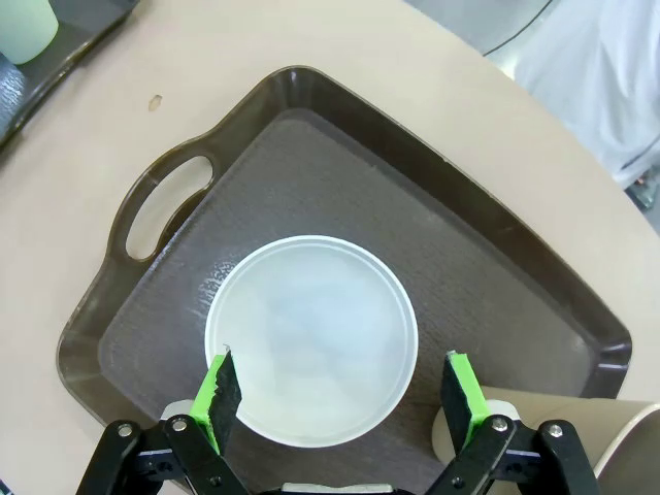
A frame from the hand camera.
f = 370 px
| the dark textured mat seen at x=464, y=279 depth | 26.3 cm |
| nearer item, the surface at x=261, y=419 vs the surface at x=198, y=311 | The surface at x=261, y=419 |
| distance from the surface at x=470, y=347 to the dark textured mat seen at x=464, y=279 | 4.9 cm |
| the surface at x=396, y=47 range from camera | 29.3 cm |
